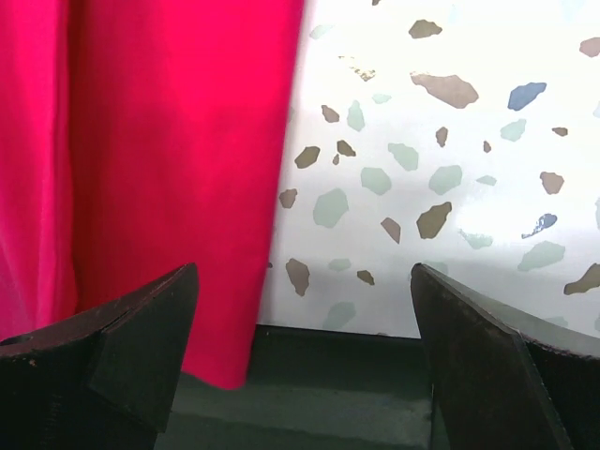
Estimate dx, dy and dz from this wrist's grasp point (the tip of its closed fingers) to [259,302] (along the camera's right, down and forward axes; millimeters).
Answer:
(-25, 20, 48)

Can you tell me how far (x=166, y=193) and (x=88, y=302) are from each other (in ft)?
0.29

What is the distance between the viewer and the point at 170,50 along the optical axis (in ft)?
0.59

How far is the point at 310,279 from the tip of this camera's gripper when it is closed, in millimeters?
47

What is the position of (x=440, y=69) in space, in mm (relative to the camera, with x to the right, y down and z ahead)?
(58, -70, 160)

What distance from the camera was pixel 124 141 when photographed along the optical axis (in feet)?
0.64

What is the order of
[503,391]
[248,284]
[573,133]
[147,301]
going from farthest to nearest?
[248,284] → [573,133] → [147,301] → [503,391]

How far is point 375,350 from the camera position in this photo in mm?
195

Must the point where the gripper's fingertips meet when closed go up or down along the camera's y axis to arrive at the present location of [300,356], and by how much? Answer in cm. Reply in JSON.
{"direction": "down", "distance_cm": 5.2}

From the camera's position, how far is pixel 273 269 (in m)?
0.20

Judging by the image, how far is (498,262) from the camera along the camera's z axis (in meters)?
0.17

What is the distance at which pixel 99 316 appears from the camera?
92mm

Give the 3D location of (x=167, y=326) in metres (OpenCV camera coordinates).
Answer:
(-0.045, 0.031, 0.117)

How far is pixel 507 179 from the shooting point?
164 mm

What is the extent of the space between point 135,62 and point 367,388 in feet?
0.69

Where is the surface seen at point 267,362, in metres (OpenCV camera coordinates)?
(-0.023, 0.075, 0.210)

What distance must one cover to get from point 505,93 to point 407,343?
12.7 centimetres

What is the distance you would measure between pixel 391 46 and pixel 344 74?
0.077 feet

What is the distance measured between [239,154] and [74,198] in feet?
0.34

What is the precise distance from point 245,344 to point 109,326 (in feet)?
0.41

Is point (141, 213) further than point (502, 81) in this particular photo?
Yes

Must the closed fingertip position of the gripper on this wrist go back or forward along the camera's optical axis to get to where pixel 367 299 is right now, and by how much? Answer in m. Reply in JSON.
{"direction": "forward", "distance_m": 0.042}

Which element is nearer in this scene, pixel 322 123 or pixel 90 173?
pixel 322 123

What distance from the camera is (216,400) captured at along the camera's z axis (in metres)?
0.22

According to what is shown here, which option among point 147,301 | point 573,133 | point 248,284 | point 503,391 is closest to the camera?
point 503,391

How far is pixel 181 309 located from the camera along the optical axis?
130 millimetres

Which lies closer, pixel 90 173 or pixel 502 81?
pixel 502 81
